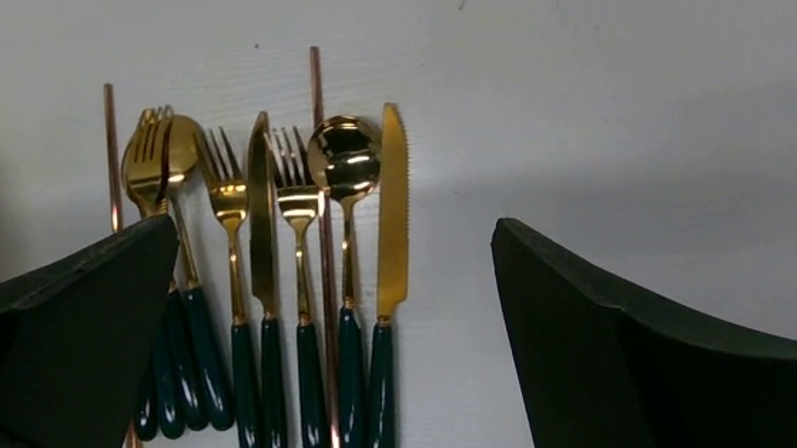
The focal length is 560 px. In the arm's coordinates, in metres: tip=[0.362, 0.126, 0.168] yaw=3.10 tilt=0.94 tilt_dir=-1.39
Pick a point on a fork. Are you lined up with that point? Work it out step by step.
Fork: at (301, 201)
Going straight down, the gripper lands at: (427, 207)
Error right in the image ≈ -0.069 m
Error up in the image ≈ 0.002 m
Image right, in the arm's axes = (cos(yaw), sin(yaw)) = (cos(3.10), sin(3.10)) = (-0.999, 0.042)
Image up, in the arm's axes = (-sin(yaw), cos(yaw)) = (-0.042, -0.999)
Move = error right × image right + error up × image up = -0.069 × (-0.999, 0.042) + 0.002 × (-0.042, -0.999) = (0.069, -0.005) m
Target = tip + move = (0.362, 0.126) + (0.069, -0.005) = (0.431, 0.121) m
Length of the move = √(0.069² + (-0.005)²) = 0.069 m
Lined up (within 0.02 m)? 0.069 ≥ 0.02, so no
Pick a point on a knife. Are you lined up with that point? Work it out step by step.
Knife: at (392, 177)
Going straight down, the gripper lands at: (427, 207)
Error right in the image ≈ -0.019 m
Error up in the image ≈ 0.015 m
Image right, in the arm's axes = (cos(yaw), sin(yaw)) = (cos(3.10), sin(3.10)) = (-0.999, 0.042)
Image up, in the arm's axes = (-sin(yaw), cos(yaw)) = (-0.042, -0.999)
Move = error right × image right + error up × image up = -0.019 × (-0.999, 0.042) + 0.015 × (-0.042, -0.999) = (0.018, -0.016) m
Target = tip + move = (0.362, 0.126) + (0.018, -0.016) = (0.380, 0.110) m
Length of the move = √(0.018² + (-0.016)²) = 0.024 m
Lined up (within 0.02 m)? 0.024 ≥ 0.02, so no
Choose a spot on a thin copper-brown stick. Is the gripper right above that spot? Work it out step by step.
Thin copper-brown stick: at (327, 247)
Going straight down, the gripper lands at: (427, 207)
Error right in the image ≈ -0.055 m
Error up in the image ≈ -0.022 m
Image right, in the arm's axes = (cos(yaw), sin(yaw)) = (cos(3.10), sin(3.10)) = (-0.999, 0.042)
Image up, in the arm's axes = (-sin(yaw), cos(yaw)) = (-0.042, -0.999)
Move = error right × image right + error up × image up = -0.055 × (-0.999, 0.042) + (-0.022) × (-0.042, -0.999) = (0.056, 0.020) m
Target = tip + move = (0.362, 0.126) + (0.056, 0.020) = (0.418, 0.146) m
Length of the move = √(0.056² + 0.020²) = 0.059 m
Lined up (within 0.02 m)? 0.059 ≥ 0.02, so no
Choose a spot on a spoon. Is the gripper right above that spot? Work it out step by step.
Spoon: at (342, 149)
Going straight down, the gripper lands at: (427, 207)
Error right in the image ≈ -0.040 m
Error up in the image ≈ 0.030 m
Image right, in the arm's axes = (cos(yaw), sin(yaw)) = (cos(3.10), sin(3.10)) = (-0.999, 0.042)
Image up, in the arm's axes = (-sin(yaw), cos(yaw)) = (-0.042, -0.999)
Move = error right × image right + error up × image up = -0.040 × (-0.999, 0.042) + 0.030 × (-0.042, -0.999) = (0.039, -0.032) m
Target = tip + move = (0.362, 0.126) + (0.039, -0.032) = (0.401, 0.094) m
Length of the move = √(0.039² + (-0.032)²) = 0.050 m
Lined up (within 0.02 m)? 0.050 ≥ 0.02, so no
